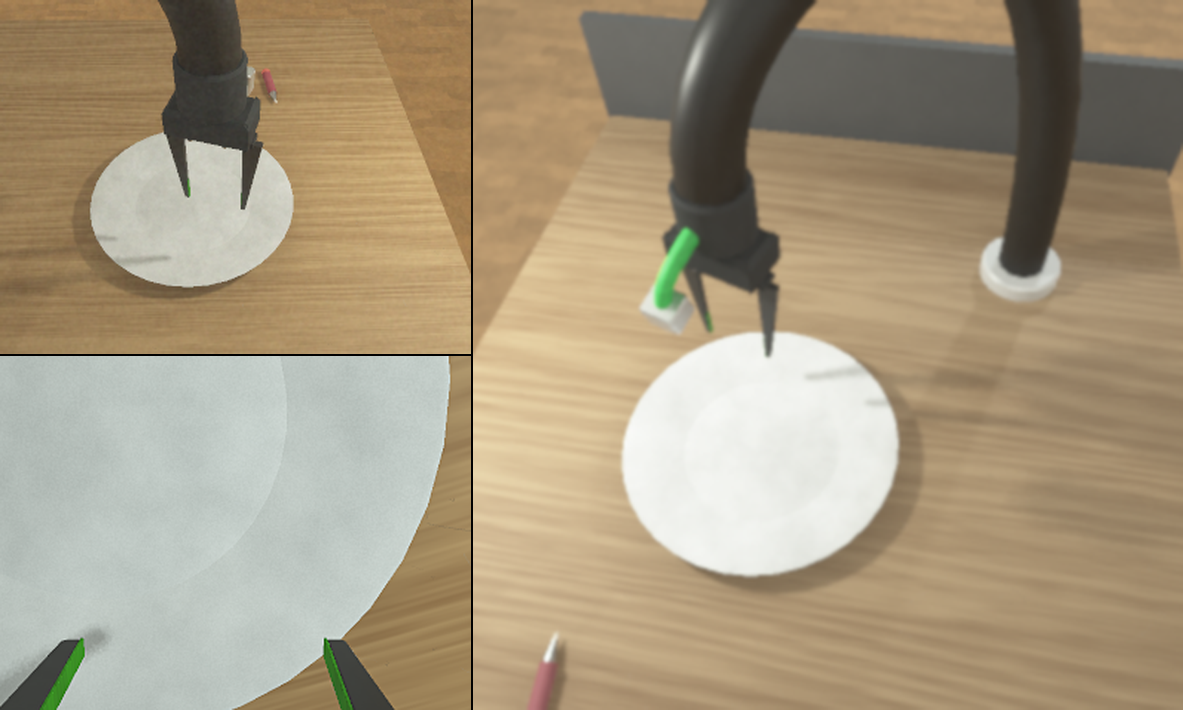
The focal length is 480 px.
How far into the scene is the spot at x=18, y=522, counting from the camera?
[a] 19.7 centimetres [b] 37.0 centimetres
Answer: a
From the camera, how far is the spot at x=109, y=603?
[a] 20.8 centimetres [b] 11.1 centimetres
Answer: a
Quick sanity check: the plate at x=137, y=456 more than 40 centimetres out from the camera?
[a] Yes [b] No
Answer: b
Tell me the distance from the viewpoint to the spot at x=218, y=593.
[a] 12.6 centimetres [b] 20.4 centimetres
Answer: b
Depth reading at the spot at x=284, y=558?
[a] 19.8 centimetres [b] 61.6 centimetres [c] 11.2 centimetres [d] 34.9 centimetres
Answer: a
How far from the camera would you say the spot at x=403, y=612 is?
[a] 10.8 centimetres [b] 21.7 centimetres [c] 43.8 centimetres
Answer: b
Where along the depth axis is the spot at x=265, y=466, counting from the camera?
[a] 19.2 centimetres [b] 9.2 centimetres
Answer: a
